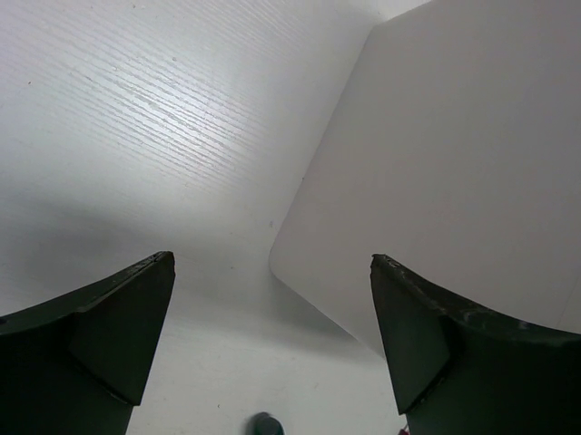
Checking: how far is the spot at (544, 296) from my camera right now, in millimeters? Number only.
138

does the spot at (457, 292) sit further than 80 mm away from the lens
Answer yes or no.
Yes

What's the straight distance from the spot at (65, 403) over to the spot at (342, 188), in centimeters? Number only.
22.6

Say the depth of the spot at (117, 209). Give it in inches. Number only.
10.6

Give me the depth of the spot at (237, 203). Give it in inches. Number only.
12.2

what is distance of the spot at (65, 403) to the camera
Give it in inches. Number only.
3.1

